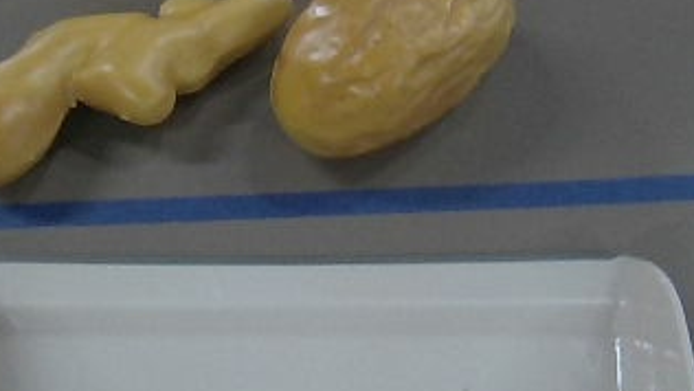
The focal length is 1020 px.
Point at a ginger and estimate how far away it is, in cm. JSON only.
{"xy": [126, 64], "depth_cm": 35.4}
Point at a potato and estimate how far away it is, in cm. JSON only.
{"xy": [409, 25], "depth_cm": 32.7}
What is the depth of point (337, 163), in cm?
36.7
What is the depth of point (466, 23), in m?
0.333
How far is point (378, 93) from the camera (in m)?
0.329
